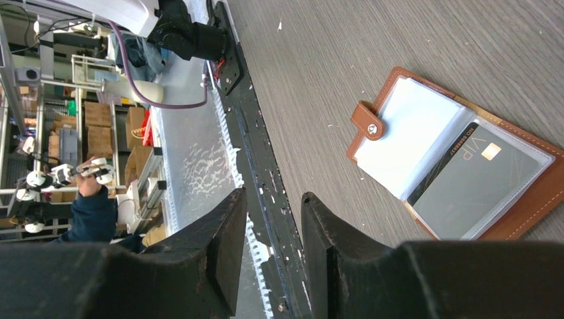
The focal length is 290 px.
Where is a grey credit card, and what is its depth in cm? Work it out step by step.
Position in the image: (473, 183)
Endpoints: (431, 228), (508, 143)
Apparent size = sqrt((508 - 431)^2 + (228 - 143)^2) = 115 px
Actual size ≈ 8.5 cm
Distance = focal length * actual size / apparent size = 290 * 8.5 / 115 = 21.4 cm
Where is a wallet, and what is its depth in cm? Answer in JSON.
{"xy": [537, 194], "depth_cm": 18.6}
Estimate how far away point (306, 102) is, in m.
0.39
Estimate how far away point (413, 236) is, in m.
0.27
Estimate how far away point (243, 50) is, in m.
0.52
